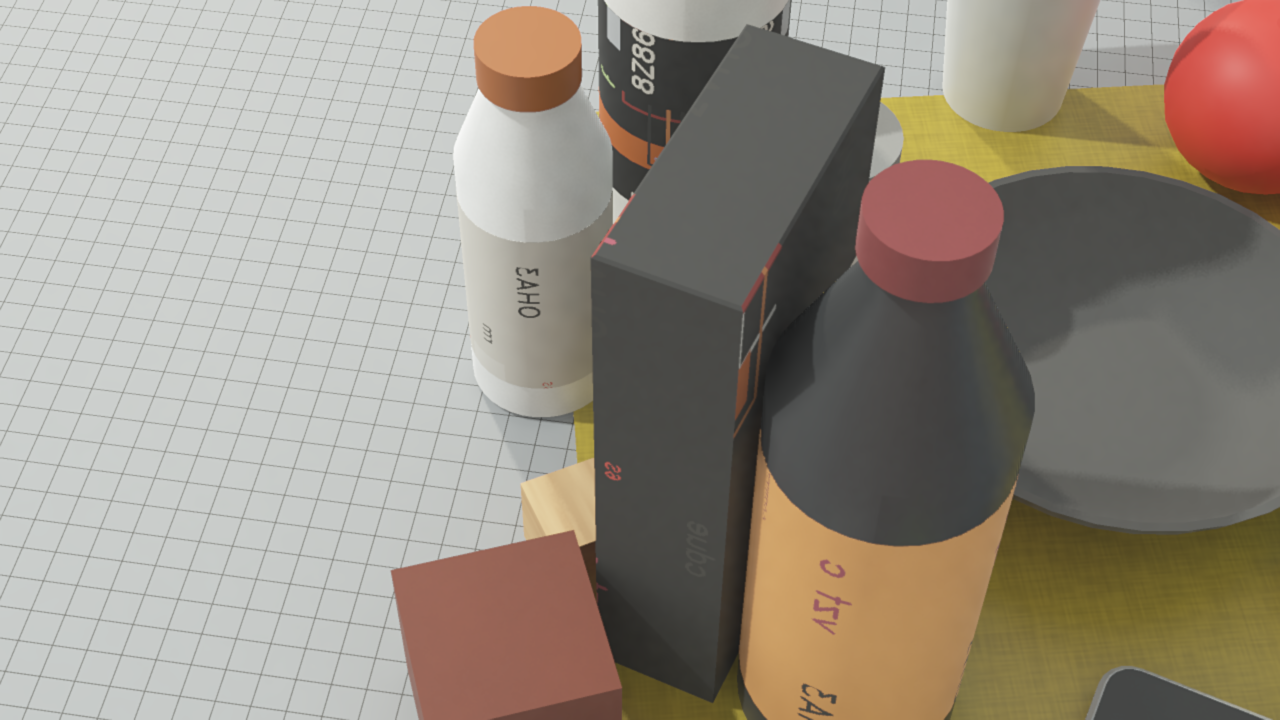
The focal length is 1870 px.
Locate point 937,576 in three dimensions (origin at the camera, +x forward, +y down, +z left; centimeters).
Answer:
(45.0, 5.2, -7.2)

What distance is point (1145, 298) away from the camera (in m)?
0.637

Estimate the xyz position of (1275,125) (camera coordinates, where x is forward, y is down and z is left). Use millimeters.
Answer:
(633, -79, -215)

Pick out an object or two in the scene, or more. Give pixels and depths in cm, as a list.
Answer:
- box (711, 337): 42.1 cm

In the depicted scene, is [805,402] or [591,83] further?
[591,83]

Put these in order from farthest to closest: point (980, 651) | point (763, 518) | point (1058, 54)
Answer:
point (1058, 54) > point (980, 651) > point (763, 518)

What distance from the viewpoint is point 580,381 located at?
0.603 meters

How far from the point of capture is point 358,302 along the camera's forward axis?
0.644 m

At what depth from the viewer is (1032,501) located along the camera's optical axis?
1.795 ft

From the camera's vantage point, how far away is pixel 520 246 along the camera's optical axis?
1.799 ft

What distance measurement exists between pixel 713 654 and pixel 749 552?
42 mm

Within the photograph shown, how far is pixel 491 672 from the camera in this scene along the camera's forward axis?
0.491 metres

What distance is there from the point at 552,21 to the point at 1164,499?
9.49 inches

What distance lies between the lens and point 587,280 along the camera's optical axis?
0.568 m

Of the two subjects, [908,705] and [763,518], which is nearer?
[763,518]

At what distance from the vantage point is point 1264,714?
1.782 feet

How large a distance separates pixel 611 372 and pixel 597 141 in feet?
0.373

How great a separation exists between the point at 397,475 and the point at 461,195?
0.330ft
